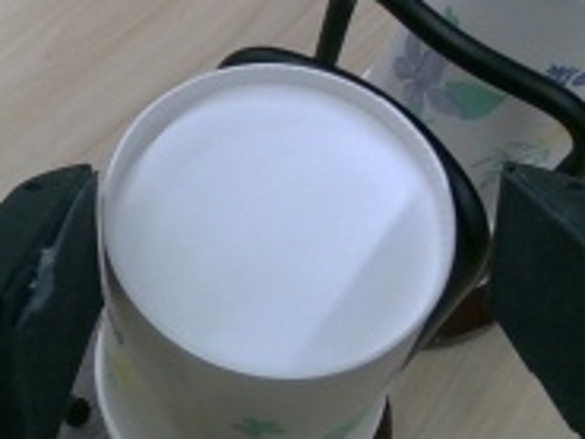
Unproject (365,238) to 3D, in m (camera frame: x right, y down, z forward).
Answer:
(0.009, 0.002, 0.088)

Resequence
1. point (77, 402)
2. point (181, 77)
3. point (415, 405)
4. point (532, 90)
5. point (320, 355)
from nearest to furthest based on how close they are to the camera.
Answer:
point (320, 355)
point (532, 90)
point (77, 402)
point (415, 405)
point (181, 77)

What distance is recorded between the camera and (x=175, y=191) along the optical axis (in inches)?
3.46

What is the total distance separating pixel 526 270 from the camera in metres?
0.090

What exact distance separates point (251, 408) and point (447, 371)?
175mm

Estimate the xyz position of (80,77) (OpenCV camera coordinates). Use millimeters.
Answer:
(-92, -61, 287)

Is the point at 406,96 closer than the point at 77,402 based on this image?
Yes

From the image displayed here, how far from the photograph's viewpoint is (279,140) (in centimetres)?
9.2

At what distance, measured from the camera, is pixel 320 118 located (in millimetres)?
94

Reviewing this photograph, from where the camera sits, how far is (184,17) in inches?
12.21

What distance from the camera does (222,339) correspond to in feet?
0.264

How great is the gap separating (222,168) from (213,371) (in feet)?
0.085

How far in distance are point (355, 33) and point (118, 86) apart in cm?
11.3

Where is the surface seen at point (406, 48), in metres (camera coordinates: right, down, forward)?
(0.029, -0.044, 0.178)

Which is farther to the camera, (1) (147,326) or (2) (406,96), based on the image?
(2) (406,96)

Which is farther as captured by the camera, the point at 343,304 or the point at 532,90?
the point at 532,90

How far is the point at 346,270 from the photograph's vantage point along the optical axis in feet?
0.281

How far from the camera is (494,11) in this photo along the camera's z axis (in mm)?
150

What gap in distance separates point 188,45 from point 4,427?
9.98 inches

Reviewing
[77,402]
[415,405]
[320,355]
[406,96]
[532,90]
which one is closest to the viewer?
[320,355]

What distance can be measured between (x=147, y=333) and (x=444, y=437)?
0.178 meters

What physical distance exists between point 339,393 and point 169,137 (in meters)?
0.039

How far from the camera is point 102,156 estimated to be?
10.63 inches
